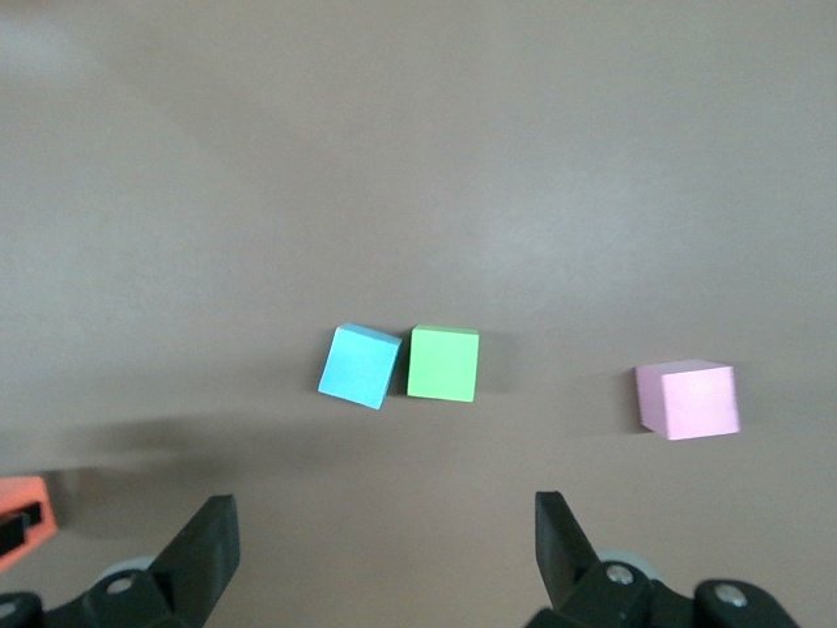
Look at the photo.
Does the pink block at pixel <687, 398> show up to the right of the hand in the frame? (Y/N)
Y.
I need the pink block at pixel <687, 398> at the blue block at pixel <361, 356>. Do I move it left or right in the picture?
Left.
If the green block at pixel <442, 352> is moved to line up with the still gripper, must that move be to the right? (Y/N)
N.
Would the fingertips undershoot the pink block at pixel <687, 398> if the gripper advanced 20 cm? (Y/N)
Y.
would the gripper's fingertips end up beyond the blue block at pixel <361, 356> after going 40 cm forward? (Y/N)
Y.
